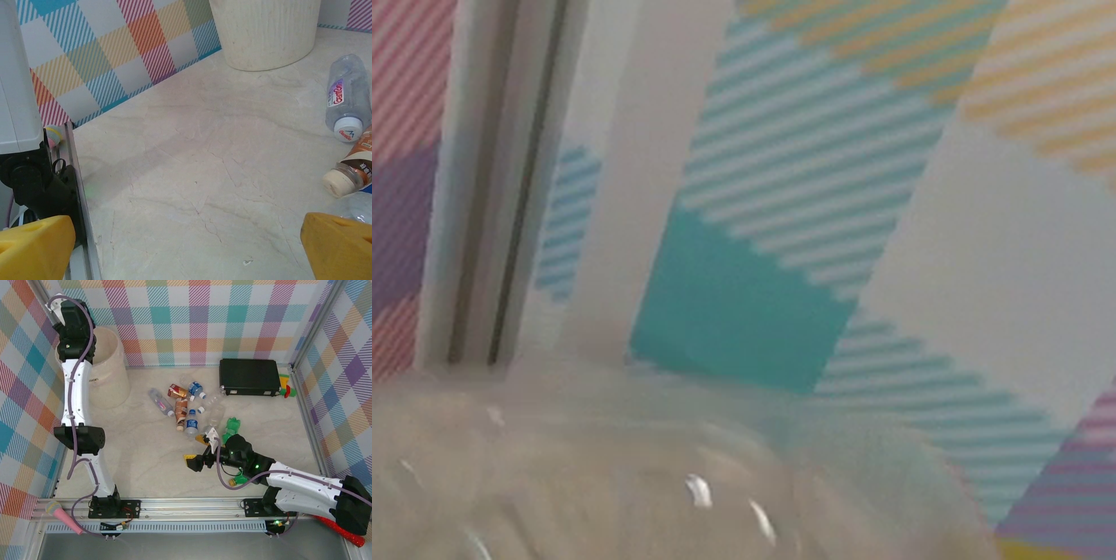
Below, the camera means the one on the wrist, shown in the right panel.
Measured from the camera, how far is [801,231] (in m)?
0.36

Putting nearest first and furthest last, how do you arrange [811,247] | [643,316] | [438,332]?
[811,247], [643,316], [438,332]

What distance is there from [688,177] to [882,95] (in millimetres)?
90

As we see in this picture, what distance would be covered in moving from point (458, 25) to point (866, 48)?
159mm

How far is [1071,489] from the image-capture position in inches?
13.78

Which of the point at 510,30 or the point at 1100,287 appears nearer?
the point at 1100,287

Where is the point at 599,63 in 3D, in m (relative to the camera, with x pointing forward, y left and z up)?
(0.365, 0.061, 0.091)

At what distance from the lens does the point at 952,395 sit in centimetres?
35.7

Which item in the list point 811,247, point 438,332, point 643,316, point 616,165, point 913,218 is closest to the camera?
point 913,218

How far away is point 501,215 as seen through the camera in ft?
1.31

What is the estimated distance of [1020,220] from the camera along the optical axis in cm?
31.5

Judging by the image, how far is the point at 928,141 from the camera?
1.044ft

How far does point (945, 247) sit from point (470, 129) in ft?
0.66

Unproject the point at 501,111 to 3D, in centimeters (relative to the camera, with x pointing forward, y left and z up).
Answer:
(36.6, 10.3, 7.2)

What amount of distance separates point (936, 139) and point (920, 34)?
3.6cm

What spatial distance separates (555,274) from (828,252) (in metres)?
0.14

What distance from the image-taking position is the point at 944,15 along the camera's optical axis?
297 mm

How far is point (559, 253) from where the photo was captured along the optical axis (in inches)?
16.66

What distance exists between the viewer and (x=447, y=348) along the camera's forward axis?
0.45 metres

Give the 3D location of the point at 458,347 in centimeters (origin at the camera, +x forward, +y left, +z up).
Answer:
(44.7, 14.9, -3.5)

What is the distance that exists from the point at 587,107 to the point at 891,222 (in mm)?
138

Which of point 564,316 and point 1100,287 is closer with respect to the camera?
point 1100,287

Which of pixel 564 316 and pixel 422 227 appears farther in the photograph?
pixel 564 316
